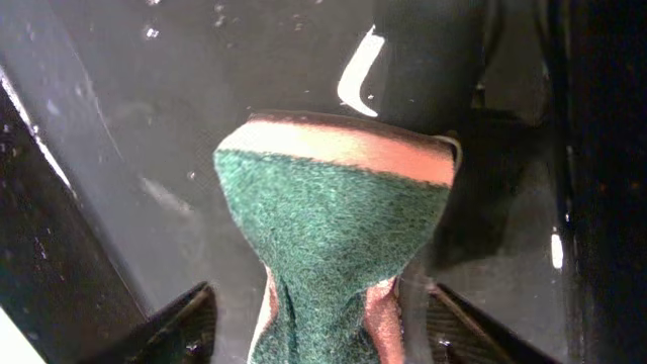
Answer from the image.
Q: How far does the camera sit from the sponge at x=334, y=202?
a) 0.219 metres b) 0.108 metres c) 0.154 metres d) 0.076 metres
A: d
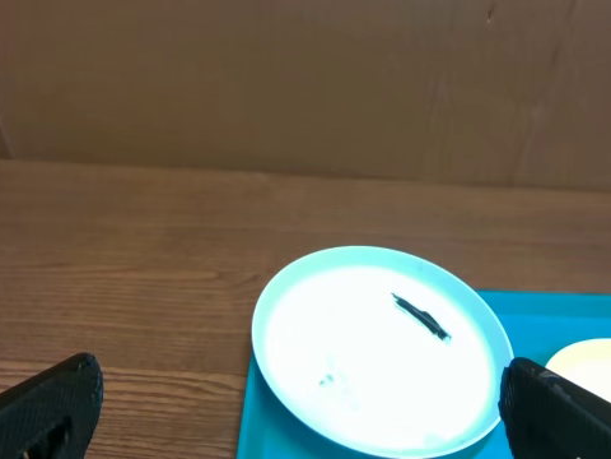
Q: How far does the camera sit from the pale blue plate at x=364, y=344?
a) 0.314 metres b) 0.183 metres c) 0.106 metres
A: a
